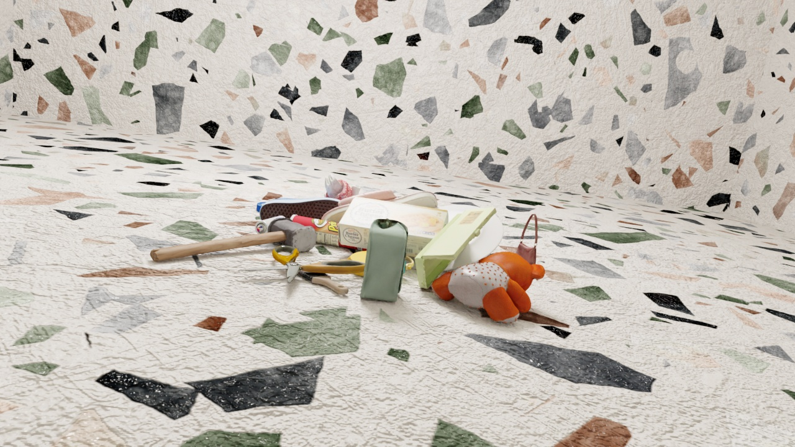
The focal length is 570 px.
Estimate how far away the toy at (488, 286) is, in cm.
97.5
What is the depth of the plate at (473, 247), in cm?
121.2
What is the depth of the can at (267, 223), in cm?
127.1
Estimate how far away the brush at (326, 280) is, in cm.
97.2
